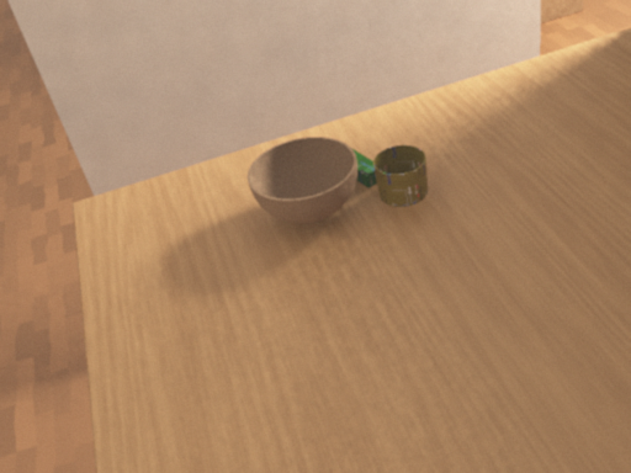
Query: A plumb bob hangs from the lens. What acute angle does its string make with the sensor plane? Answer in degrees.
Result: 38 degrees
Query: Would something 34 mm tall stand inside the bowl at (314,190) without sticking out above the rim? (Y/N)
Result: Y
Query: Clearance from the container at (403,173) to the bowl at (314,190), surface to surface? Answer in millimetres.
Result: 21 mm
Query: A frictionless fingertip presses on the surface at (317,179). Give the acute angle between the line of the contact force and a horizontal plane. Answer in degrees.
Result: 48 degrees
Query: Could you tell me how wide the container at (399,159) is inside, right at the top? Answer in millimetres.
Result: 62 mm
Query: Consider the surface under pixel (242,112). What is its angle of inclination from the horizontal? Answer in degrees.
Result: 90 degrees
